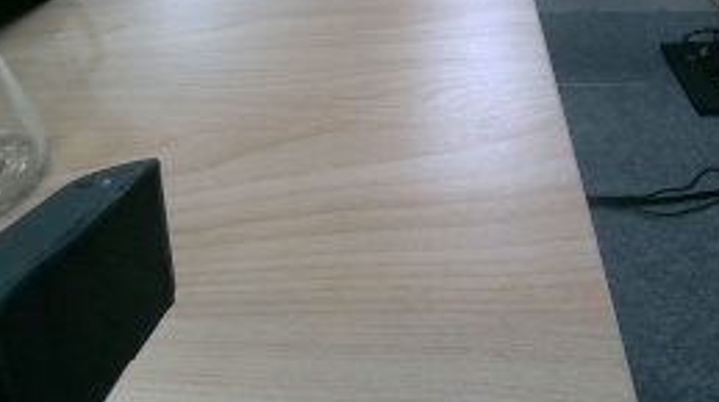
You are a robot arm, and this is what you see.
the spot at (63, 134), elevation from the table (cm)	0.0
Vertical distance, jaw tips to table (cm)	6.1
